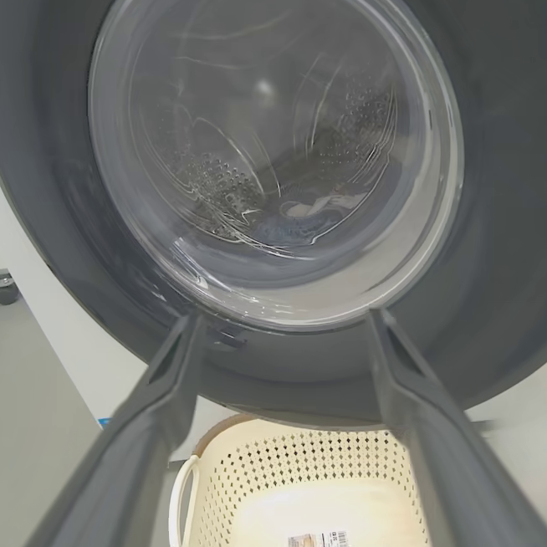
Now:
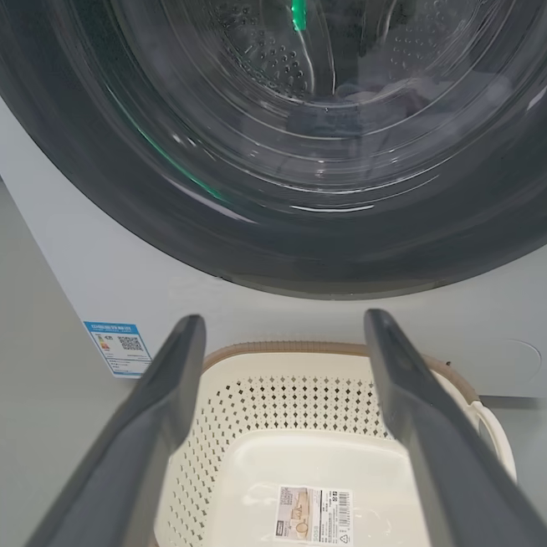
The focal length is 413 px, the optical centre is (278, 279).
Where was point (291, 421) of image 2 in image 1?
[287, 477]
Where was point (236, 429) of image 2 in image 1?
[241, 492]
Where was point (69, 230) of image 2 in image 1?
[83, 339]
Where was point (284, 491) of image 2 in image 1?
[291, 540]
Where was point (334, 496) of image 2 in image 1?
[335, 536]
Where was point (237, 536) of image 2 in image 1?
out of view
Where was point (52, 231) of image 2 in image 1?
[68, 342]
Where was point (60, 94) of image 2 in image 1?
[80, 241]
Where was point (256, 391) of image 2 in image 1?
[253, 455]
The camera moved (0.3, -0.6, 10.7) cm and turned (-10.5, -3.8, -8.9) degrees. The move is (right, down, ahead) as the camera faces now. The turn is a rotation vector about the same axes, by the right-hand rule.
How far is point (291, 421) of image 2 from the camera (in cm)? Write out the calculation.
Same point in image 1: (287, 477)
Lens distortion: small
With the camera's turn undone = (287, 477) rotated by (10.5, 3.8, 8.9) degrees = (290, 392)
Disparity in y = 392 − 421 = -29 px
Pixels from centre = 392 − 279 = 113 px
Depth = (focal length × move down − pixels from centre × move ahead) ÷ disparity = (413 × (-0.6) − 113 × 10.7) ÷ (-29) = (-247.8 − 1209.1) ÷ (-29) = -1456.9 ÷ (-29) = 50.2 cm
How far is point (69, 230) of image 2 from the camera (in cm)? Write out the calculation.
Same point in image 1: (83, 339)
Lens distortion: small
With the camera's turn undone = (83, 339) rotated by (10.5, 3.8, 8.9) degrees = (115, 235)
Disparity in x = 115 − 69 = 46 px
Pixels from centre = 115 − 278 = -163 px
Depth = (focal length × move right − pixels from centre × move ahead) ÷ disparity = (413 × 0.3 − (-163) × 10.7) ÷ 46 = (123.9 − (-1744.1)) ÷ 46 = 1868 ÷ 46 = 40.6 cm
